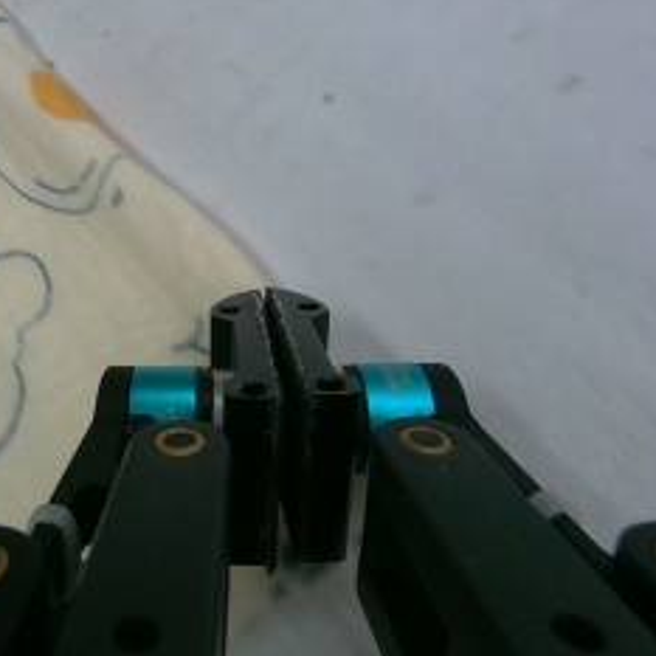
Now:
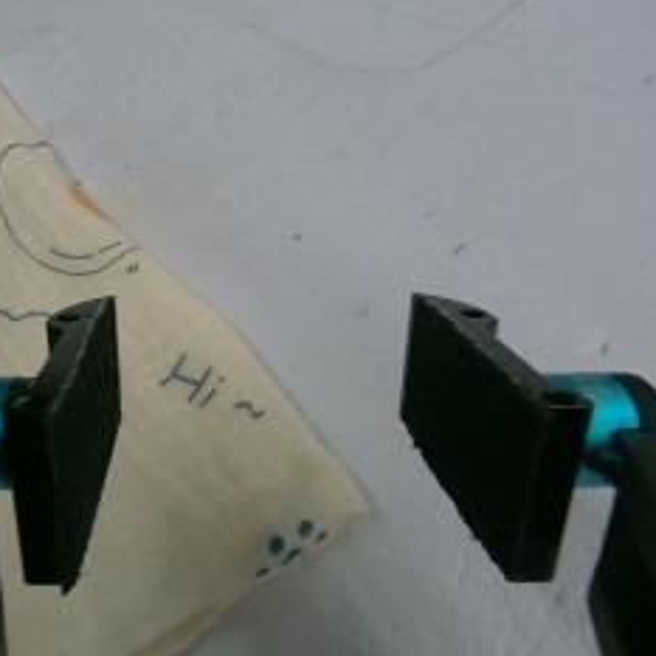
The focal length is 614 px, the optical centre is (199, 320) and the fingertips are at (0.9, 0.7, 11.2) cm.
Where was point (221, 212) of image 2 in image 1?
[226, 76]
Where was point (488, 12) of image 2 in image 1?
out of view
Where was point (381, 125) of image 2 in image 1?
out of view
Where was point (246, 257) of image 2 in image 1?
[260, 136]
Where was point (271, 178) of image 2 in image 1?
[291, 20]
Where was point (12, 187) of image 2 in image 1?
out of view
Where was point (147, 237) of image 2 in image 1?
[134, 128]
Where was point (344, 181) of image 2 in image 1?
[393, 6]
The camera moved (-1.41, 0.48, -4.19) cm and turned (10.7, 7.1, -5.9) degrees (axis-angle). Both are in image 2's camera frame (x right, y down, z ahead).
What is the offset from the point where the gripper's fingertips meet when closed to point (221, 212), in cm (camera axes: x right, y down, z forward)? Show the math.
Match in image 1: (226, 76)
Lens distortion: small
Corrected for the turn = (226, 76) rotated by (-10.7, -7.1, 5.9) degrees = (168, 201)
Shift in x = 168 - 221 = -53 px
Pixels from centre = 168 - 199 = -31 px
Depth = (focal length * move right - pixels from centre * move ahead) / shift = (614 * (-1.41) - (-31) * (-4.19)) / (-53) = (-865.74 - 129.89) / (-53) = -995.63 / (-53) = 18.8 cm
Right of the camera = (x - centre x) * depth / focal length = (221 - 199) * 18.8 / 614 = 0.7 cm
Down from the camera = (y - centre y) * depth / focal length = (212 - 320) * 18.8 / 614 = -3.3 cm
Offset = (right, down, depth) - fingertips = (0.7, -3.3, 18.8) - (0.9, 0.7, 11.2) = (-0.2, -4.0, 7.6) cm
Between the fingers? no
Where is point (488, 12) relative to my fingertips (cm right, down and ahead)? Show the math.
Match in image 1: out of view, so can't triangulate
Depth ≈ 21.6 cm
Right of the camera = (x - centre x) * depth / focal length = (488 - 199) * 21.6 / 614 = 10.2 cm
Down from the camera = (y - centre y) * depth / focal length = (12 - 320) * 21.6 / 614 = -10.8 cm
Offset = (right, down, depth) - fingertips = (10.2, -10.8, 21.6) - (0.9, 0.7, 11.2) = (9.3, -11.5, 10.4) cm
Between the fingers? no
